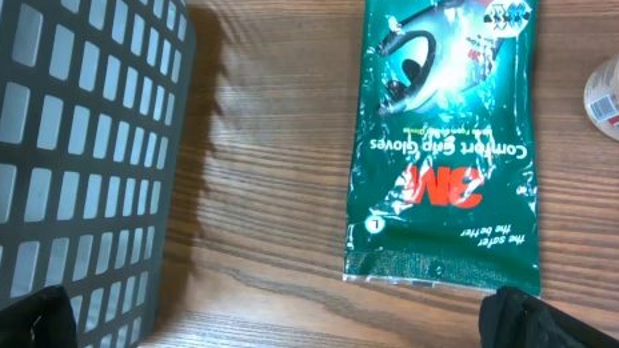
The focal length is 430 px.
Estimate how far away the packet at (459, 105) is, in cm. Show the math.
Real span ~ 12.6 cm
Edge pixels: (359, 104), (530, 107)
Span in pixels = sqrt((530 - 359)**2 + (107 - 104)**2) = 171 px
Depth = focal length * real span / span in pixels = 430 * 12.6 / 171 = 31.7 cm
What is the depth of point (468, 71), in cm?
33.3
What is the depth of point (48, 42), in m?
0.208
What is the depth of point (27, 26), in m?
0.193
